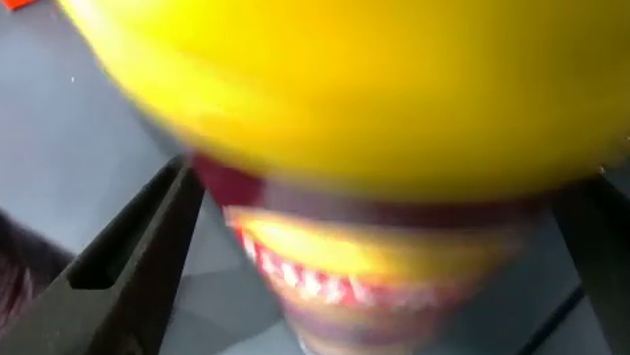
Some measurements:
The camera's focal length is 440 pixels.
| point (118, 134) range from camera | 307 mm |
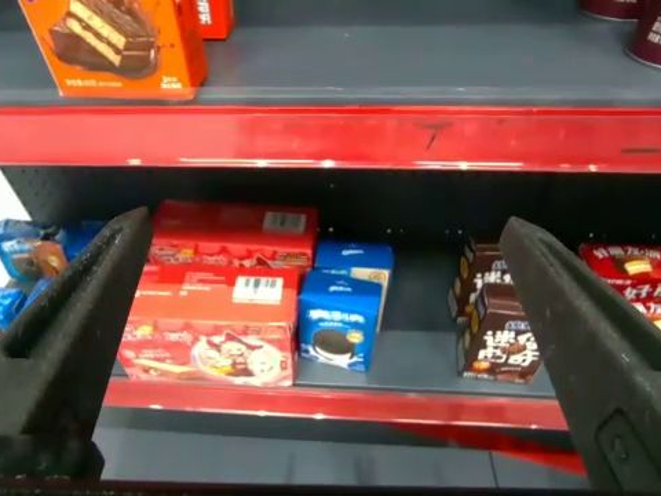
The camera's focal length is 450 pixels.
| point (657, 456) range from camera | 76 mm |
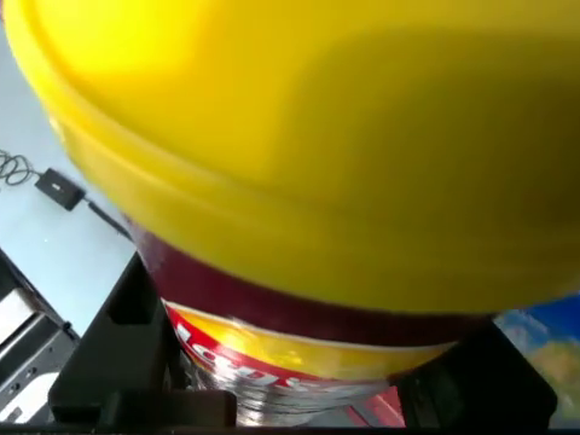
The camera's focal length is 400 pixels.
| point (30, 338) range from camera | 467 mm |
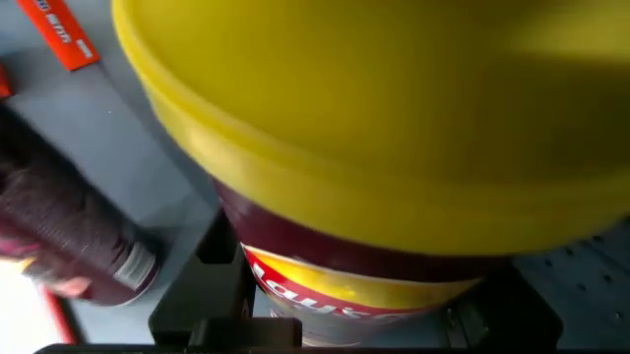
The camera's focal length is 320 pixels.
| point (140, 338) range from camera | 237 mm |
